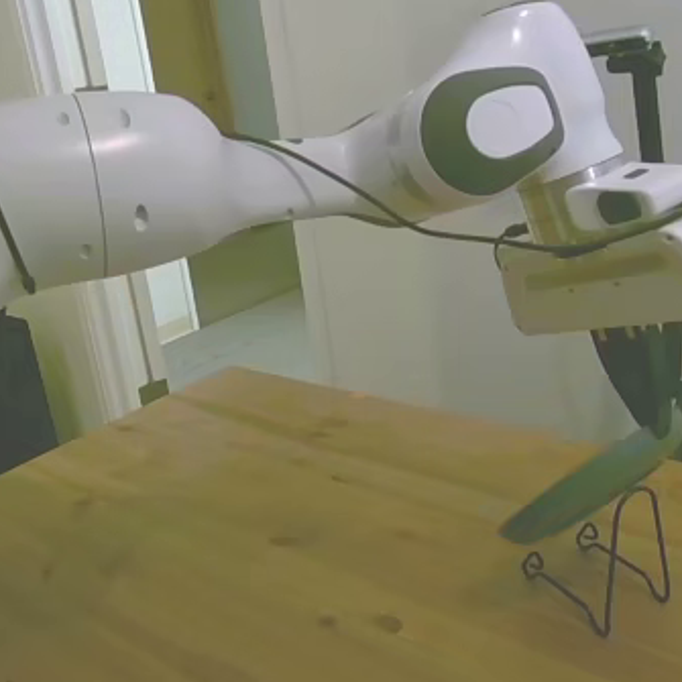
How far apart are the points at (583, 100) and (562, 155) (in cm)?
4.2
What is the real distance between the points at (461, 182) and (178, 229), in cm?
19.3
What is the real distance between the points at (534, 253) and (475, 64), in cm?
17.3
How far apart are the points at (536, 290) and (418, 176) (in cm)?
17.6
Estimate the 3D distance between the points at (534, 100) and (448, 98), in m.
0.062
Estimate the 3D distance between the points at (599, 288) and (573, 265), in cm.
2.8
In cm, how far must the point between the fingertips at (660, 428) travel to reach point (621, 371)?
5.6
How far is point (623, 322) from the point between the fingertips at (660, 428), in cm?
9.5
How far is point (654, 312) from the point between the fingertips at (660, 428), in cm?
11.3
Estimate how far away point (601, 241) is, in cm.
59.3
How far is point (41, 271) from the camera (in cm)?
43.6
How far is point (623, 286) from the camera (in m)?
0.593
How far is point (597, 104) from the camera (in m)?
0.583
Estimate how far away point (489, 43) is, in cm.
56.4
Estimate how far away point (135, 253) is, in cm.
45.3
